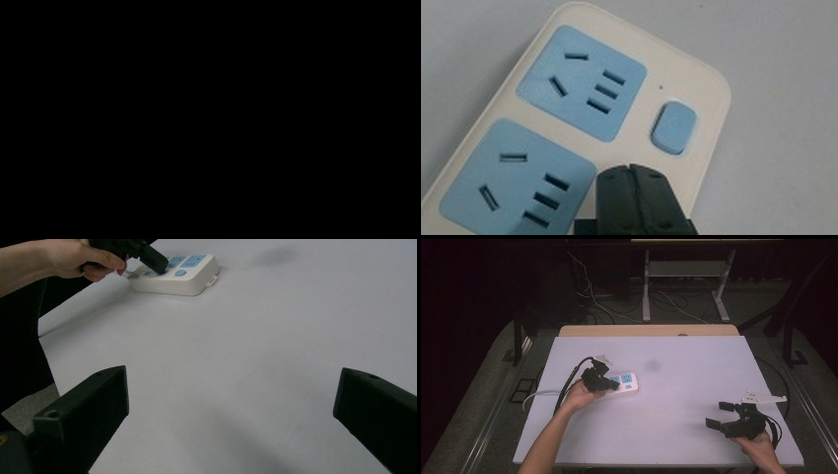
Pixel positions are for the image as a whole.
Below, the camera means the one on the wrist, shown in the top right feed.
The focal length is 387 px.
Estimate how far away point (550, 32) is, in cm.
13.1
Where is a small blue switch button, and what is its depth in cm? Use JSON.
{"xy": [674, 127], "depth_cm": 12.5}
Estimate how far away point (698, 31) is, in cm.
18.2
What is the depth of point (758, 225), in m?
0.152
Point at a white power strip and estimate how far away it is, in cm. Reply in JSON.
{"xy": [509, 202], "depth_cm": 10.8}
